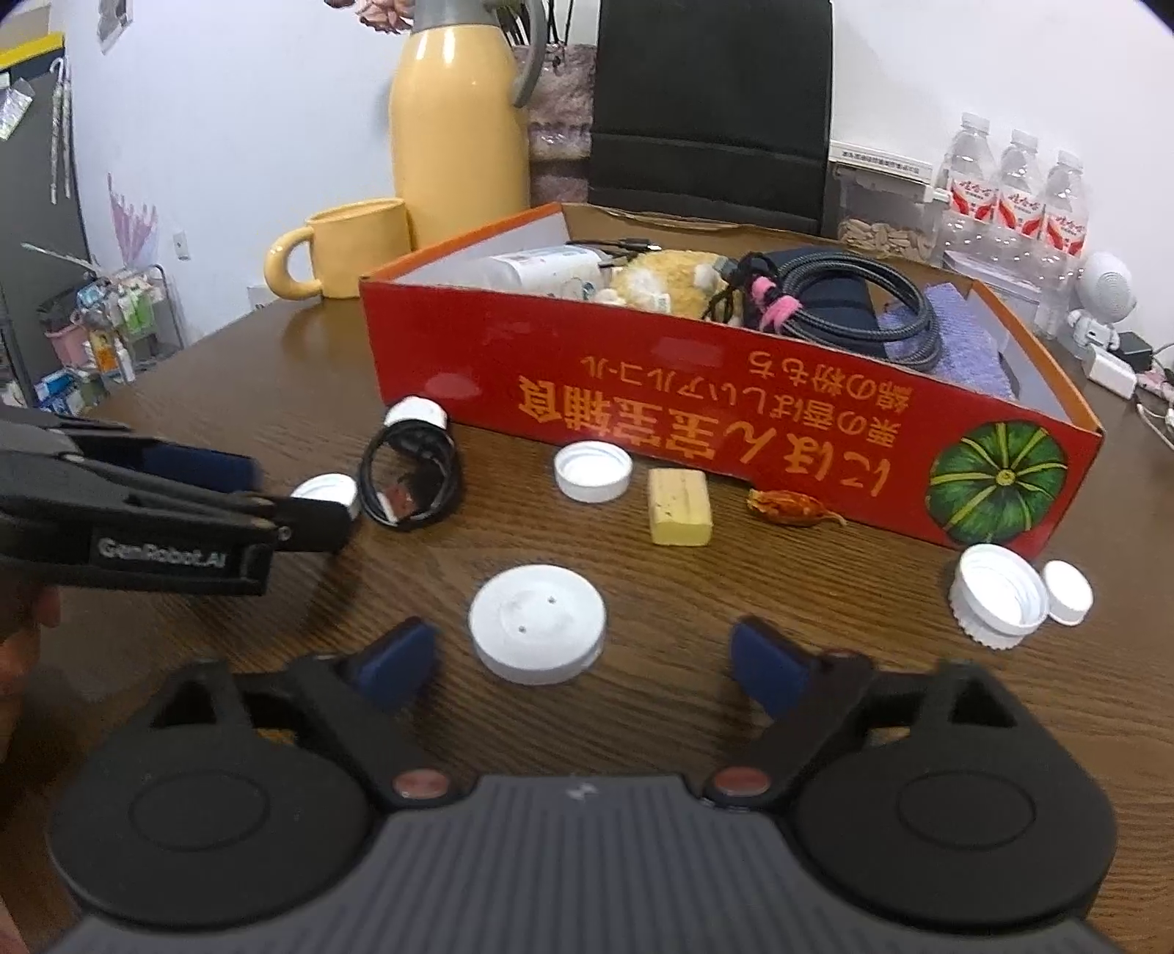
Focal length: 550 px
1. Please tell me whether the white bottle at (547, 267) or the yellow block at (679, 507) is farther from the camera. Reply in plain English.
Between the white bottle at (547, 267) and the yellow block at (679, 507), the object deeper in the scene is the white bottle.
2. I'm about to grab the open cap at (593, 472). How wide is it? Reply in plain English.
The open cap at (593, 472) has a width of 3.1cm.
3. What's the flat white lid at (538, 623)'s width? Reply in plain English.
A gripper closing on the flat white lid at (538, 623) needs an opening of about 4.2cm.
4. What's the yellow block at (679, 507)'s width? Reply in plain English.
The yellow block at (679, 507) measures 2.3cm across.
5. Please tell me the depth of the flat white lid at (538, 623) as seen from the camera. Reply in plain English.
The flat white lid at (538, 623) is at a depth of 15.8cm.
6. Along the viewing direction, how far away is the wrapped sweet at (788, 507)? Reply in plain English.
The wrapped sweet at (788, 507) has a depth from the camera of 19.7cm.
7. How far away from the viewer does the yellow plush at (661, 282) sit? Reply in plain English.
The depth of the yellow plush at (661, 282) is 25.8cm.
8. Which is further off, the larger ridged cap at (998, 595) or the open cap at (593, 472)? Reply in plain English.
Seen from the camera, of the larger ridged cap at (998, 595) and the open cap at (593, 472) the further one is the open cap.
